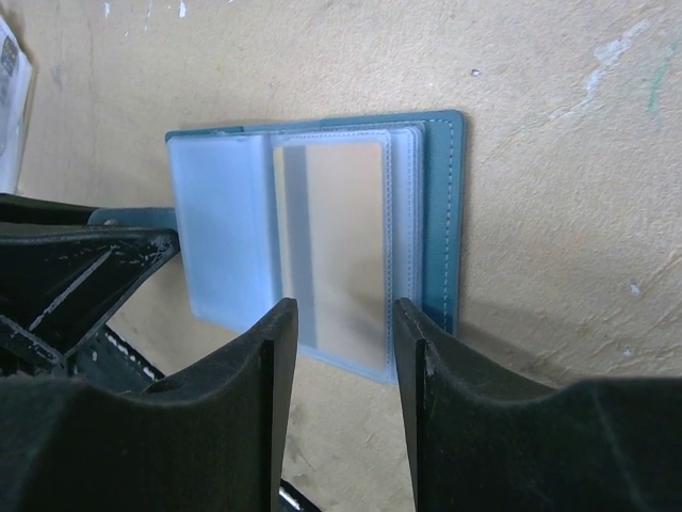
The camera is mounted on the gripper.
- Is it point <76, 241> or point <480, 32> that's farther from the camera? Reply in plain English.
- Of point <76, 241> and point <480, 32>, the more remote from the camera is point <76, 241>.
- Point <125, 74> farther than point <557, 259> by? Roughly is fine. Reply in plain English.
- From the viewpoint, point <125, 74> is farther than point <557, 259> by approximately 11 cm.
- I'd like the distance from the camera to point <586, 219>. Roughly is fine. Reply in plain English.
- Point <586, 219> appears at a camera distance of 12 cm.
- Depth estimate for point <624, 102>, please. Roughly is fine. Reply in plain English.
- Along the camera's viewing axis, point <624, 102> is 11 cm out.
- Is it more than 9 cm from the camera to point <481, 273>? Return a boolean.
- true
